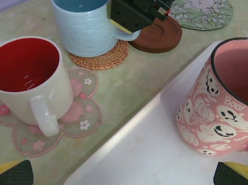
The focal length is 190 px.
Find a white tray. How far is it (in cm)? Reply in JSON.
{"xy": [135, 177], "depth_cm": 22.3}
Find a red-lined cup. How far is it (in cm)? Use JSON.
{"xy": [24, 80], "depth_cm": 26.3}
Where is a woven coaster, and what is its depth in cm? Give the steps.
Pixel: (106, 58)
Edge pixels: (76, 64), (128, 50)
Span in the image = sqrt((128 - 76)^2 + (64 - 50)^2) = 54 px
True span: about 9.4 cm
Distance from the camera = focal length * true span / span in the image = 190 * 9.4 / 54 = 33.1 cm
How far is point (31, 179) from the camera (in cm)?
9.3
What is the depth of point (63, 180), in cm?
22.0
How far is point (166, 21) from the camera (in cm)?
37.4
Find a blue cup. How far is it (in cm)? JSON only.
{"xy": [84, 20], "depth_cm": 25.3}
